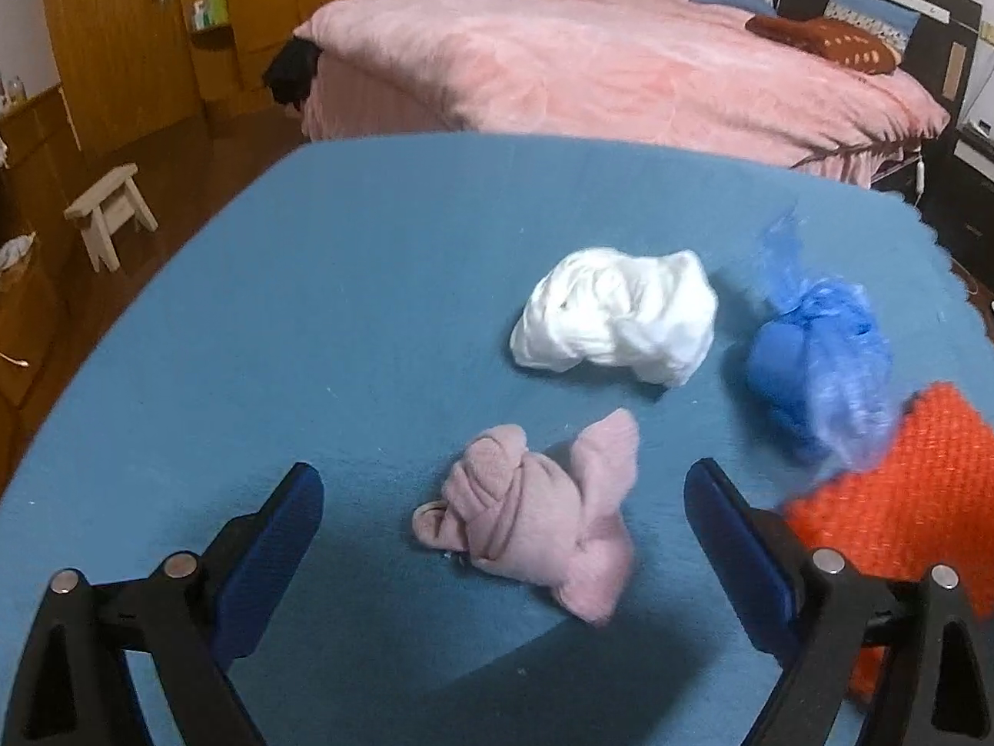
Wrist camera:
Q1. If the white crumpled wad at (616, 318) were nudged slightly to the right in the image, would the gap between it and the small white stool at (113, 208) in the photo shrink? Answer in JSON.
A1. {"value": "no"}

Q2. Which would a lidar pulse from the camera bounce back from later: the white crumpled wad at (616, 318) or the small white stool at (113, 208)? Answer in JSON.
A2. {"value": "the small white stool"}

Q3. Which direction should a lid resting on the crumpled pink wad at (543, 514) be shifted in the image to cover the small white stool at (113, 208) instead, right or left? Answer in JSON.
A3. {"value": "left"}

